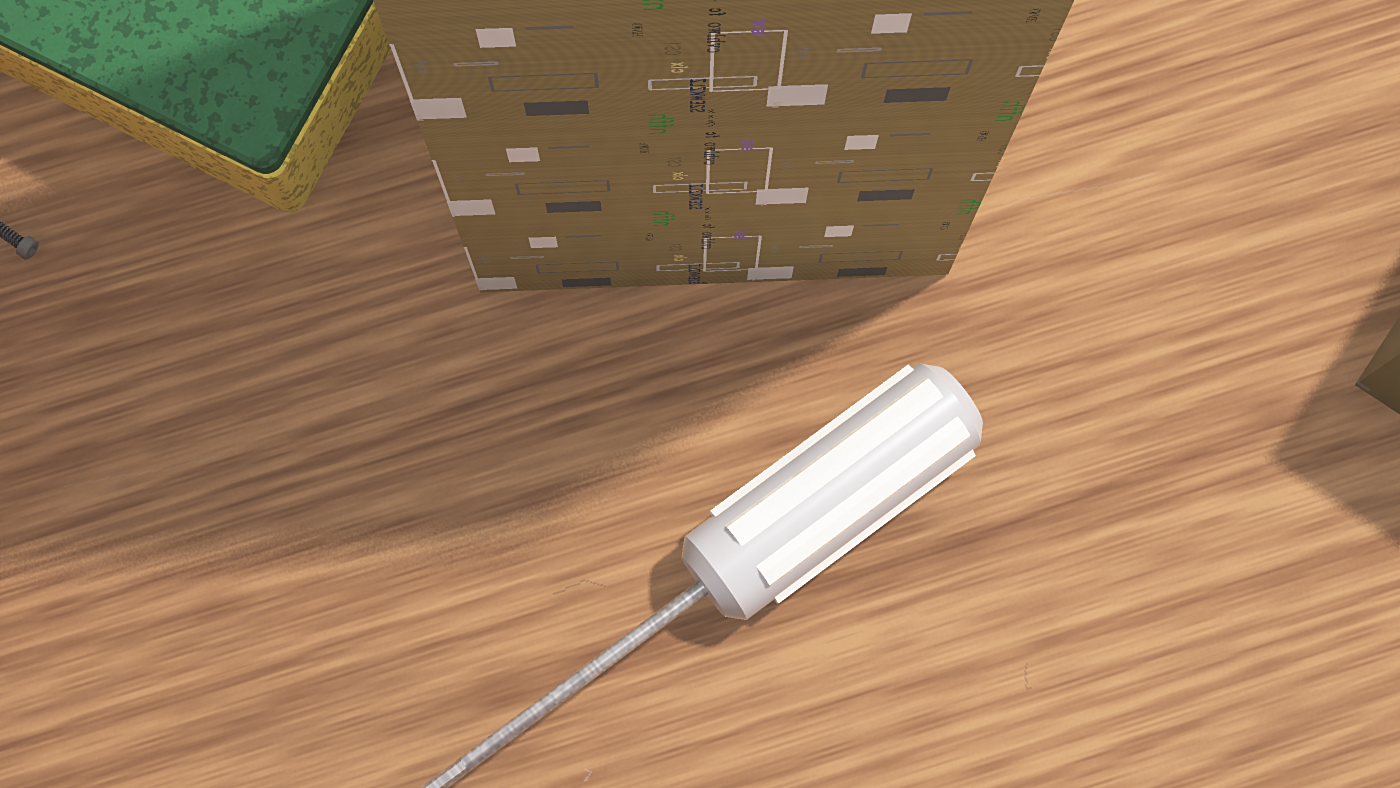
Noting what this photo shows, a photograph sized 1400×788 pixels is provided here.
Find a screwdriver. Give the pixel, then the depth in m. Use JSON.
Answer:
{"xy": [797, 517], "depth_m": 0.450}

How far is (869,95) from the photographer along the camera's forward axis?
36.4cm

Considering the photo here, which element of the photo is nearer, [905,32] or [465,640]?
[905,32]

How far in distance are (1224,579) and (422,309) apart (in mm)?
174

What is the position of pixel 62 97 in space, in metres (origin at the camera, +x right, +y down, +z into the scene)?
(-0.133, -0.062, 0.481)

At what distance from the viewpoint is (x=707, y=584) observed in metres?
0.450

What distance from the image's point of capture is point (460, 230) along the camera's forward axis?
1.417 ft

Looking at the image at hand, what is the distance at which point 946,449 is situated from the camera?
455mm

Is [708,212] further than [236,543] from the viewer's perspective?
No

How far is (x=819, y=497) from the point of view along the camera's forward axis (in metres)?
0.451

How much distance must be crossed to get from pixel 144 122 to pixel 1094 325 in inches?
7.82

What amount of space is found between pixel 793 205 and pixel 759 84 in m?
0.070

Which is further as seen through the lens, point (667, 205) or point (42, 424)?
point (42, 424)

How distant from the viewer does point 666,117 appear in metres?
0.370

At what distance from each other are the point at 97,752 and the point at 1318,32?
0.296 m

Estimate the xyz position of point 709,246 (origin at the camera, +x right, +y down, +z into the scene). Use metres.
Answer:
(0.002, -0.029, 0.451)

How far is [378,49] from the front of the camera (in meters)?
0.480

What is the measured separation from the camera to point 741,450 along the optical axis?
0.475m
